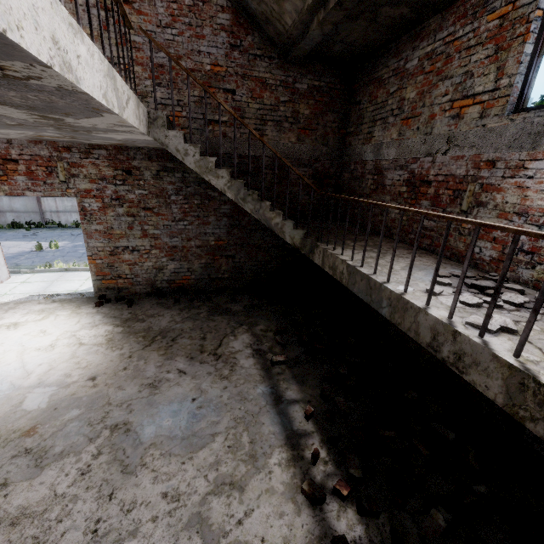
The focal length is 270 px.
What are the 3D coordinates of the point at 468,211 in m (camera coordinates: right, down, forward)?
(2.60, -0.80, 3.60)

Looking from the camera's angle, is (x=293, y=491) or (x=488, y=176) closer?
(x=293, y=491)

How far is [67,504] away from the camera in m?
2.42

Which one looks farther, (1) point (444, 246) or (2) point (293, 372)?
(2) point (293, 372)

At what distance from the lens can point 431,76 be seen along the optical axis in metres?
4.07

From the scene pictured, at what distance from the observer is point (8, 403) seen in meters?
3.39

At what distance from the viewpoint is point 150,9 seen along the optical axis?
15.7ft

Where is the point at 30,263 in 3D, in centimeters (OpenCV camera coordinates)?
(-1007, -34, 1133)

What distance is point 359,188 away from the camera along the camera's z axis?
19.5 feet

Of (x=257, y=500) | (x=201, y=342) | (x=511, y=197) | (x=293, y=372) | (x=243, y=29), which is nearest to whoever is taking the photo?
(x=257, y=500)

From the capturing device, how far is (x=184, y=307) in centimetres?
595

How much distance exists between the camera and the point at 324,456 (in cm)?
295

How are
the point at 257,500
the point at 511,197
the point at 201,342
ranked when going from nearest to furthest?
the point at 257,500
the point at 511,197
the point at 201,342

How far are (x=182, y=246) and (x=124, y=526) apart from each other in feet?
16.3

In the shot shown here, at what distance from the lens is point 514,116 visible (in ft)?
9.96

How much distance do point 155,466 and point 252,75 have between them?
21.7ft

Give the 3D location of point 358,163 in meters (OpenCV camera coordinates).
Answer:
(1.90, -2.38, 5.98)

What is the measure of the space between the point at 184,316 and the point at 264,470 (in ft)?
11.4

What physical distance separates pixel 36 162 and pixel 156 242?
2524 mm

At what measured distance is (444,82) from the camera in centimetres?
385

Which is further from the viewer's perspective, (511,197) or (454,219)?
(511,197)

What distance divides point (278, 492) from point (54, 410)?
2846mm

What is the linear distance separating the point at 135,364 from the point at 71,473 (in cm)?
162
